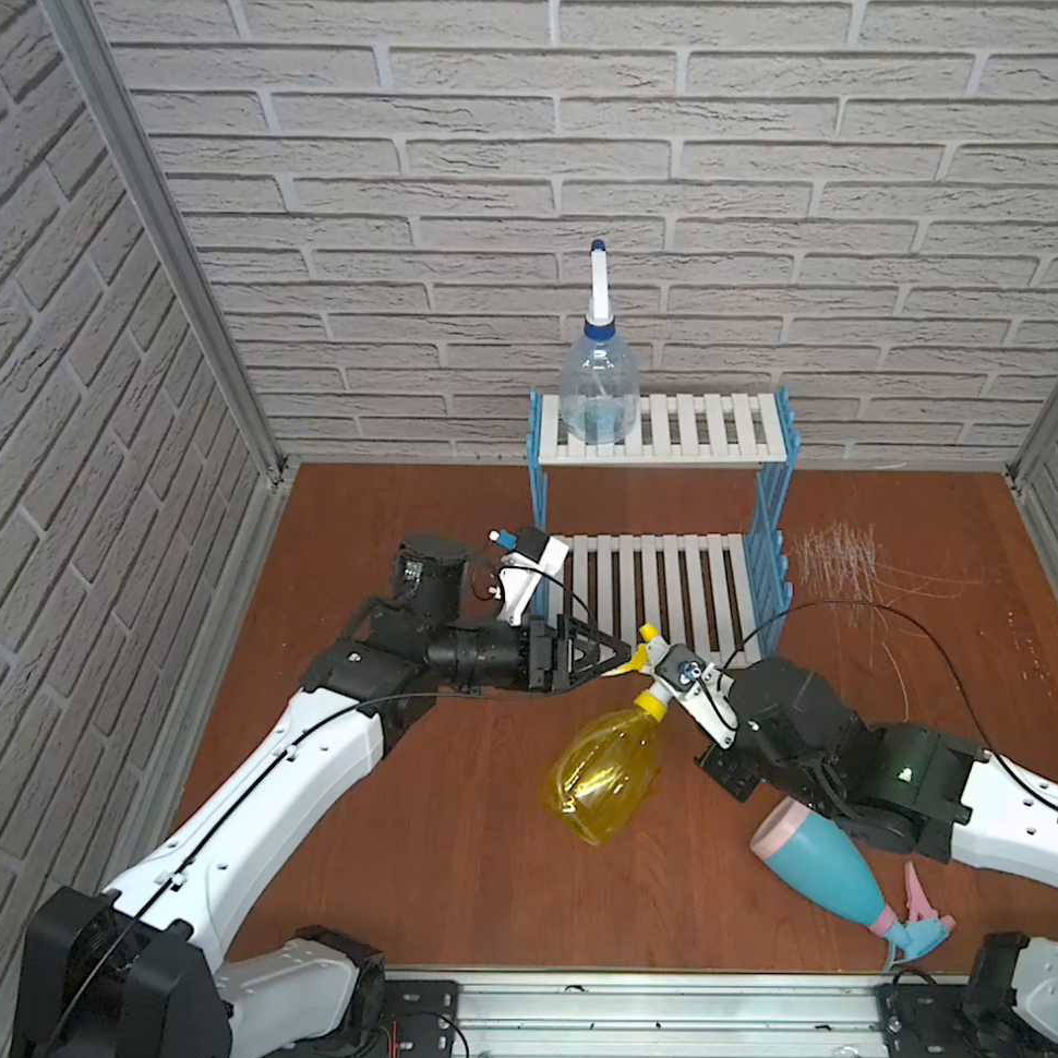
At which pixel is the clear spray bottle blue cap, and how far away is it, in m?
(599, 386), 0.888 m
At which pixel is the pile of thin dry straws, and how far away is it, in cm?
(858, 586), 109.4 cm
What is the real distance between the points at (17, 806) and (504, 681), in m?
0.485
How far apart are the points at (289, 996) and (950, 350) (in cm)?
107.6
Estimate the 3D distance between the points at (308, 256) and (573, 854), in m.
0.795
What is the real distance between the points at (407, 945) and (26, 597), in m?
0.499
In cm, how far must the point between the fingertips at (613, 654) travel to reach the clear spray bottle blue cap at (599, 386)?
31.8
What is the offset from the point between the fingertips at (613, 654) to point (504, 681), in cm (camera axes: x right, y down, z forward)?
-9.4, 1.4, -6.1
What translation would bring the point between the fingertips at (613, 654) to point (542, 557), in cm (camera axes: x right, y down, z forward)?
-6.4, -9.1, -2.9
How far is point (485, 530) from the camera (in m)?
0.701
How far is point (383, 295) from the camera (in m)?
1.043
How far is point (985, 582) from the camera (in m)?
1.099
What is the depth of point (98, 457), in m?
0.844
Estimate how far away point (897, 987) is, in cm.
75.1
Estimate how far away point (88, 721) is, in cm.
84.0
